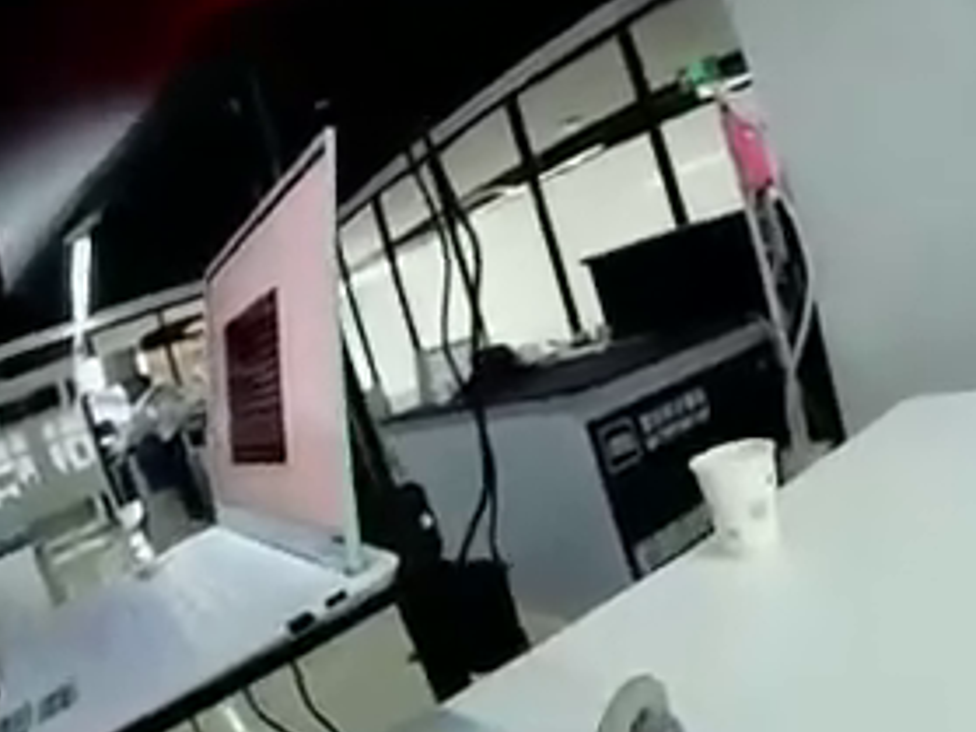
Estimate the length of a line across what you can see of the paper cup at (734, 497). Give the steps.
Physical size: about 9.0 cm
Opposite edges: (732, 443), (737, 552)
Apparent size = sqrt((737 - 732)^2 + (552 - 443)^2) = 109 px
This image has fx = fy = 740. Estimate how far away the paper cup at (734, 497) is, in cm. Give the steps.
Depth = focal length * physical size / apparent size = 740 * 9.0 / 109 = 61.1 cm
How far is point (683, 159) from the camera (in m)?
3.546
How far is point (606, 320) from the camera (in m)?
3.745
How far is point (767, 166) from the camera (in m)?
2.437
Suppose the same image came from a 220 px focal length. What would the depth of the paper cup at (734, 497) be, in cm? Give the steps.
Depth = focal length * physical size / apparent size = 220 * 9.0 / 109 = 18.2 cm
